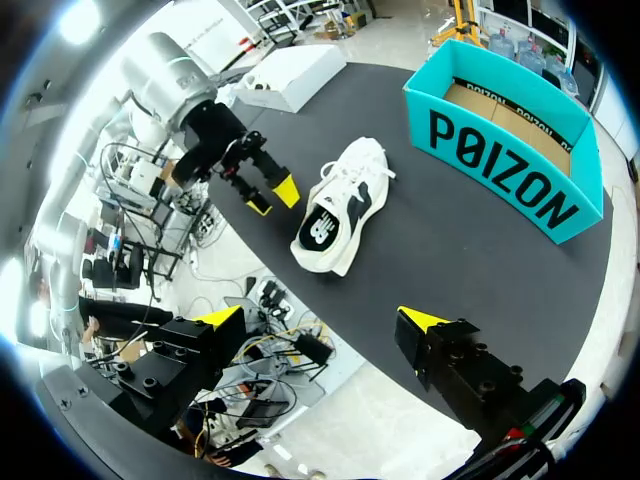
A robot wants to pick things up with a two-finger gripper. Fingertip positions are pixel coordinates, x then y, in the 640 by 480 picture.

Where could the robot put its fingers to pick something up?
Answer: [[256, 183], [287, 159]]

